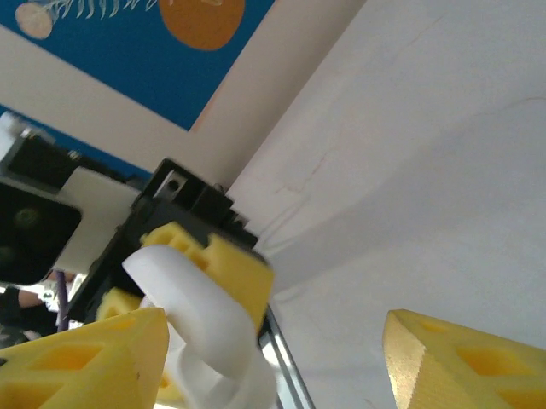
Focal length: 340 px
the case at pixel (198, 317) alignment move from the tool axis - left 0.021 meters; up 0.003 meters
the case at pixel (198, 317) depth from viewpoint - 0.092 meters
